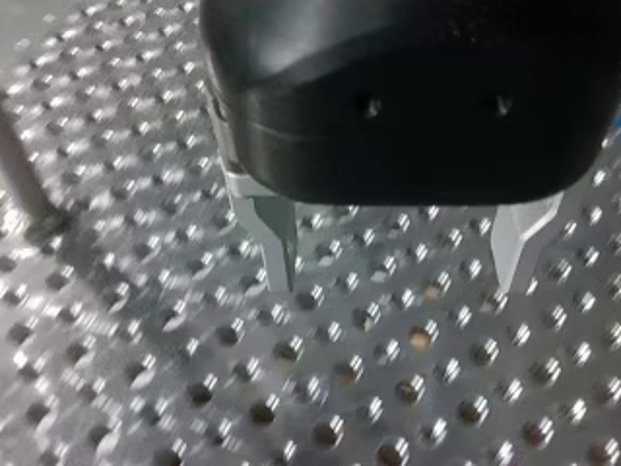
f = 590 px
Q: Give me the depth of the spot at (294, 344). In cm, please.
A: 18.9 cm
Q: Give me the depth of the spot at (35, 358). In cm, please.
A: 18.7 cm
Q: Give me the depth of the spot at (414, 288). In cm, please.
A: 20.2 cm
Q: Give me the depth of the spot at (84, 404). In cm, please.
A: 17.8 cm
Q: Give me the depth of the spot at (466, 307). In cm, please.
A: 19.7 cm
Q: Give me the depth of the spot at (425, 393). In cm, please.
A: 17.9 cm
